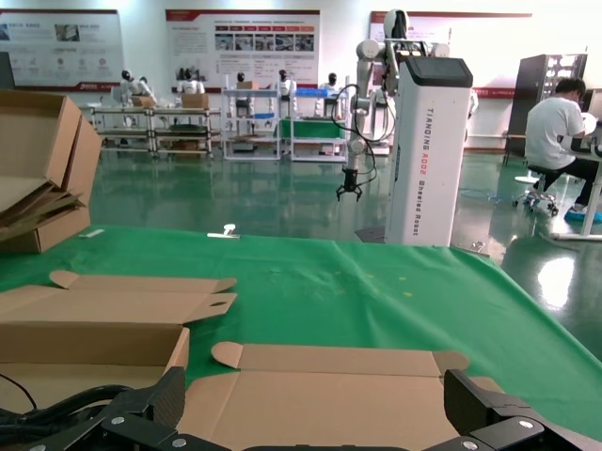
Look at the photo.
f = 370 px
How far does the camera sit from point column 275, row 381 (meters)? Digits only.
0.408
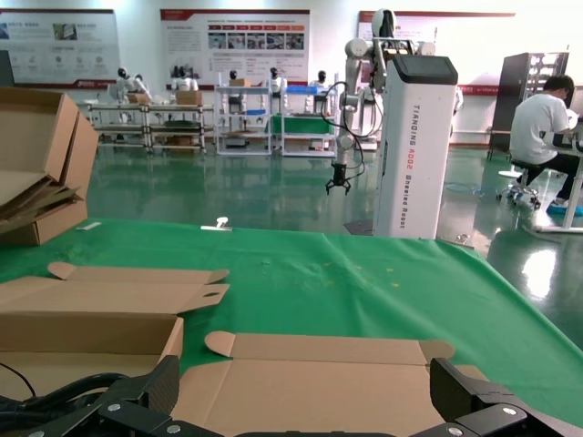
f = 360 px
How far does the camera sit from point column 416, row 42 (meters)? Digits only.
1.800
